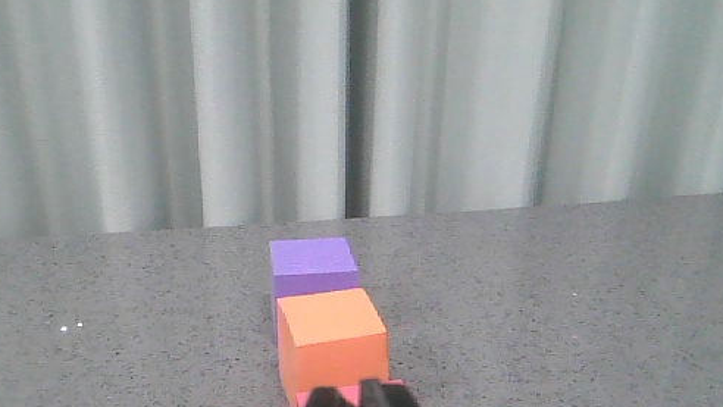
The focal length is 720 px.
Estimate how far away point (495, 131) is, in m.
0.766
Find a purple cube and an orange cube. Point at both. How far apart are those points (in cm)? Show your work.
Purple cube: at (316, 265), depth ≈ 52.5 cm
Orange cube: at (332, 331), depth ≈ 43.9 cm
Gap across the image ≈ 4.3 cm
Depth gap = 52.5 - 43.9 = 8.6 cm
Total distance = √(gap across the image² + depth gap²) = √(4.3² + 8.6²) = 9.6 cm
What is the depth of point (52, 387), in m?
0.486
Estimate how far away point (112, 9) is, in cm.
63.9
